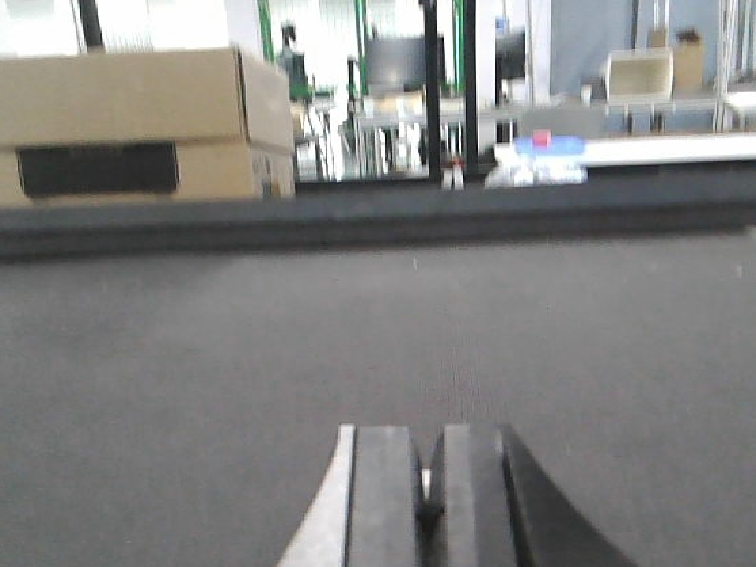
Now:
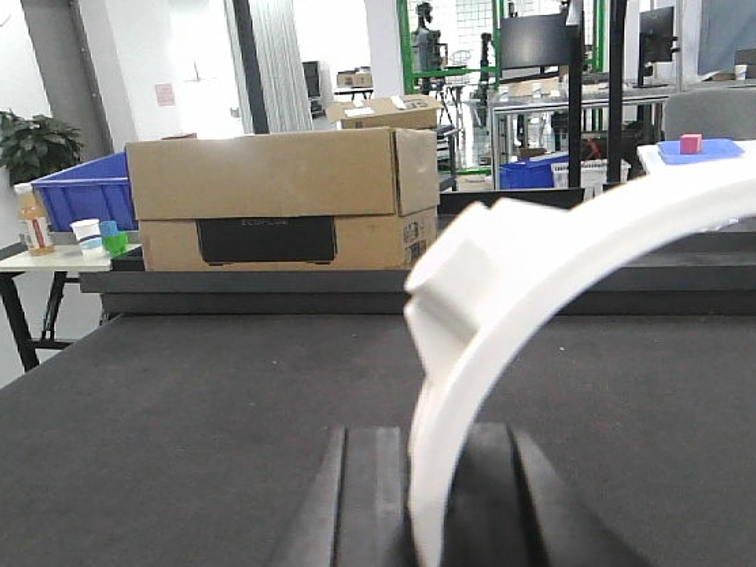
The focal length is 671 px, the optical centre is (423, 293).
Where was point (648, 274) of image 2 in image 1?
[498, 196]
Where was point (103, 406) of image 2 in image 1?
out of view
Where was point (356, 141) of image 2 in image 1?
[196, 60]
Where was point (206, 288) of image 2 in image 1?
[27, 225]
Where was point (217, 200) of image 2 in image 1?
[40, 126]
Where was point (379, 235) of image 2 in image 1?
[225, 164]
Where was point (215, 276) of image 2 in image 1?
[37, 212]
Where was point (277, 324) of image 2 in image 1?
[110, 261]
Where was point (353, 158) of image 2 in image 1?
[195, 79]
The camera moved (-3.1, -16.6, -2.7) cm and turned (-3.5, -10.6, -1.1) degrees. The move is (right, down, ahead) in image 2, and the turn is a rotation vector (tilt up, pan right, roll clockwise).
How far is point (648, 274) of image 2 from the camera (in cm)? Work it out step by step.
Same point in image 1: (498, 196)
Lens distortion: small
With the camera's turn undone = (498, 196) rotated by (3.5, 10.6, 1.1) degrees = (632, 152)
Parallax in y = 152 - 274 = -122 px
Pixels from centre = 152 - 293 = -141 px
Depth = (focal length · move down - pixels from centre · move ahead) / parallax = (671 · (-16.6) - (-141) · (-2.7)) / (-122) = (-11138.6 - 380.7) / (-122) = -11519.3 / (-122) = 94.4 cm
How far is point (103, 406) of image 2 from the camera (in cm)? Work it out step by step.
Same point in image 1: out of view, so can't triangulate
Depth ≈ 87.5 cm
